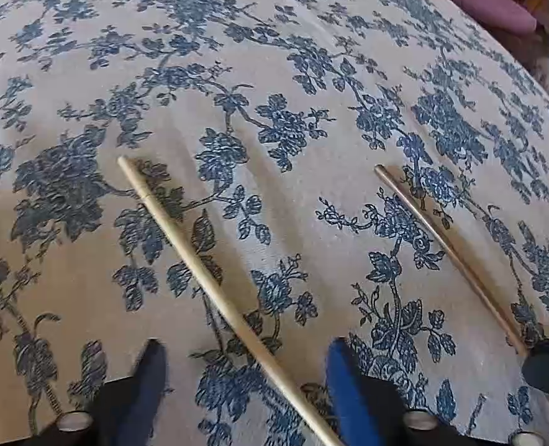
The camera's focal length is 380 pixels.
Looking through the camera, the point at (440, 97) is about 10 inches away.
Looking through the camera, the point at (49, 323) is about 5 inches away.
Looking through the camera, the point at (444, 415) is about 5 inches away.
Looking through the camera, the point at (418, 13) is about 13 inches away.
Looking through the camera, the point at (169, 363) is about 5 inches away.
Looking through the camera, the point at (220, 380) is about 5 inches away.
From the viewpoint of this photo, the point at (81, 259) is 6 inches away.
